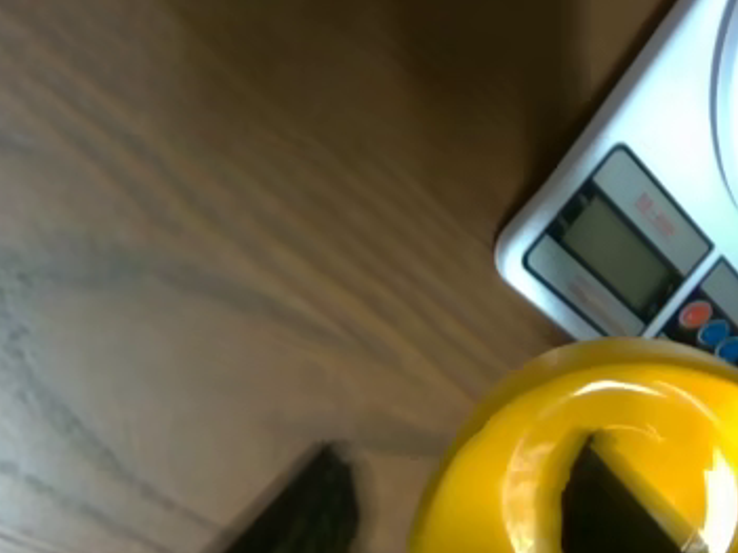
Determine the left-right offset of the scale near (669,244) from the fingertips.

right by 7.8 cm

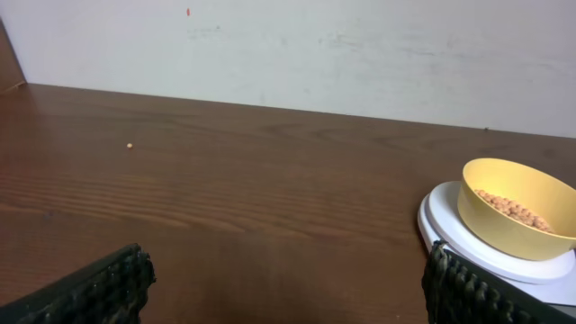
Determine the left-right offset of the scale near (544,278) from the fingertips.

right by 23.4 cm

